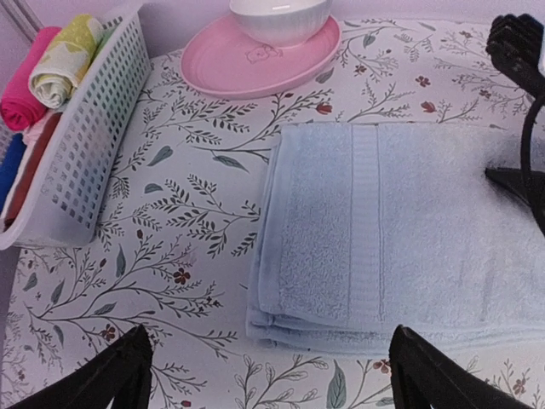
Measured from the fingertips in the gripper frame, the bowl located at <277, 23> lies 0.6 centimeters to the right, 13.8 centimeters up and 25.0 centimeters forward.
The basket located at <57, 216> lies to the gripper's left.
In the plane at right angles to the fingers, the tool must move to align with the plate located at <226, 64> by 5.6 centimeters to the left and 9.7 centimeters up.
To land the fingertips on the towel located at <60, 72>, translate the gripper 22.7 centimeters to the left, 10.9 centimeters up and 20.8 centimeters forward.
